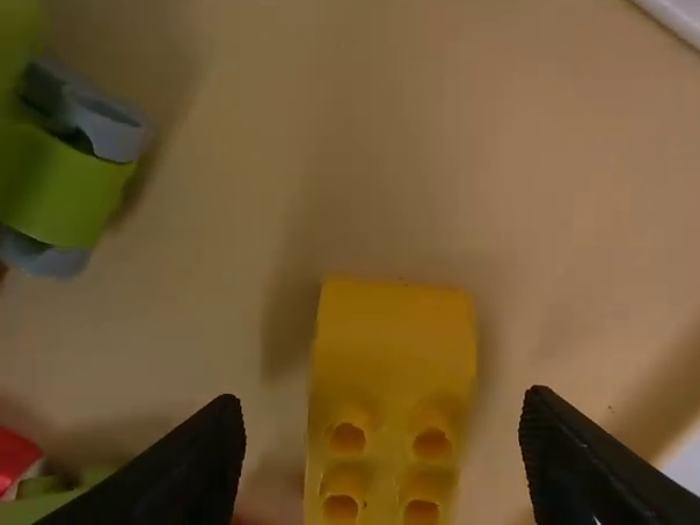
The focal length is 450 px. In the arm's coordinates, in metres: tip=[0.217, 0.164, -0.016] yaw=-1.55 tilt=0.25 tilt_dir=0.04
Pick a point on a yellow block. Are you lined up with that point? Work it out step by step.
Yellow block: pixel (396, 345)
Spot straight below the gripper: (383, 415)
Offset right in the picture: about 0.002 m
Offset up in the picture: about 0.018 m
Picture right, in the arm's axes = (cos(yaw), sin(yaw)) = (cos(-1.55), sin(-1.55)) = (0.021, -1.000)
Picture up, in the arm's axes = (-sin(yaw), cos(yaw)) = (1.000, 0.021)
Move = offset right * picture right + offset up * picture up = 0.002 * (0.021, -1.000) + 0.018 * (1.000, 0.021) = (0.018, -0.002) m
New position = tip + move = (0.217, 0.164) + (0.018, -0.002) = (0.235, 0.162) m
Length of the move = sqrt(0.018^2 + (-0.002)^2) = 0.018 m
Lined up (within 0.02 m)? 0.018 < 0.02, so yes
